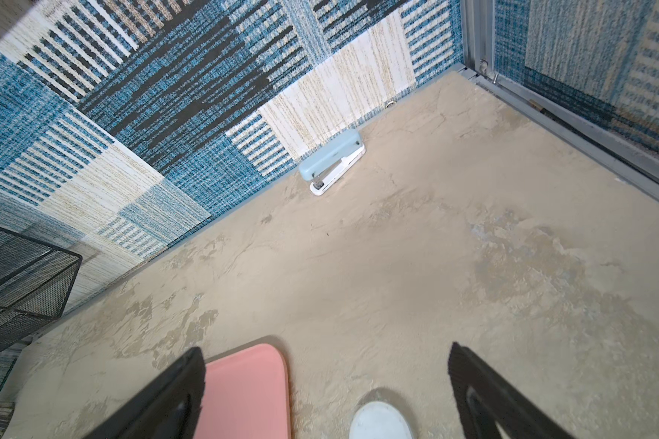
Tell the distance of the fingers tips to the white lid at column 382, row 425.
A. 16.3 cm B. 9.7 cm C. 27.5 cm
A

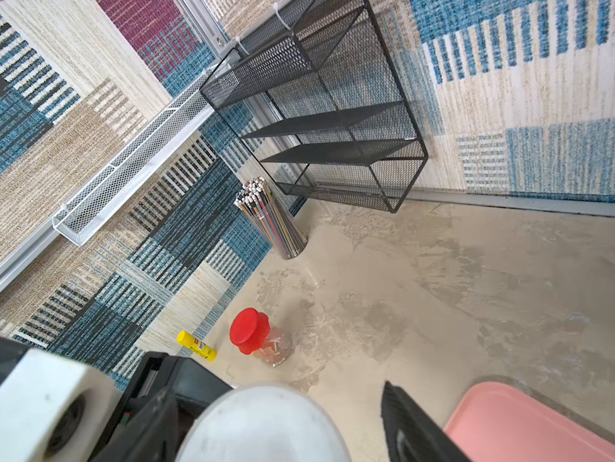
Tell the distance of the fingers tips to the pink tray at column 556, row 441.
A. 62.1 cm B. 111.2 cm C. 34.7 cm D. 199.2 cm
C

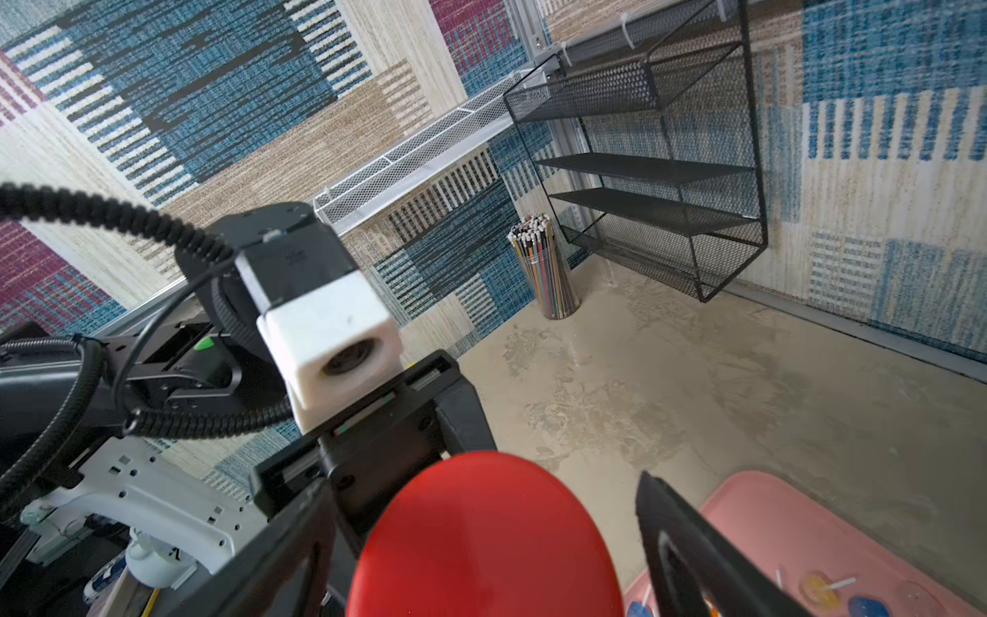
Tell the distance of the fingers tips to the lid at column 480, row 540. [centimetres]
1.2 cm

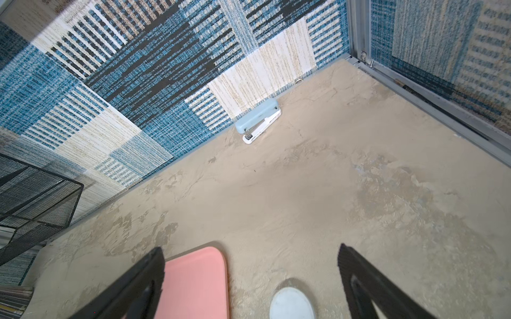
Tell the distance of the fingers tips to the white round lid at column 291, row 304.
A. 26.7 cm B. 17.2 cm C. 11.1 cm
B

